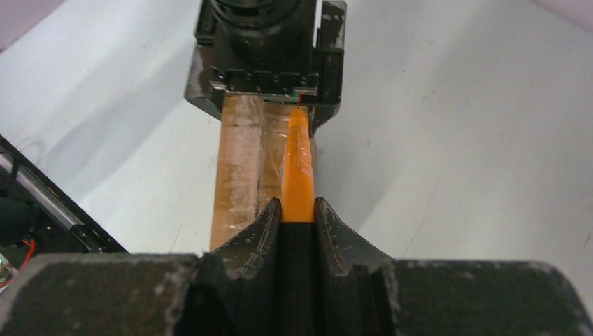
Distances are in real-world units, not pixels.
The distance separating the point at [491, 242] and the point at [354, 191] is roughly 19.4cm.
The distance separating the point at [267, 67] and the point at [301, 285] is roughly 16.4cm.
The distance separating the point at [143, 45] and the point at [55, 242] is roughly 31.7cm.
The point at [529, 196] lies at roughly 41.6cm from the camera.
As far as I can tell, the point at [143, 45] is 48.0cm from the camera.
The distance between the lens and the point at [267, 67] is 21.7cm.
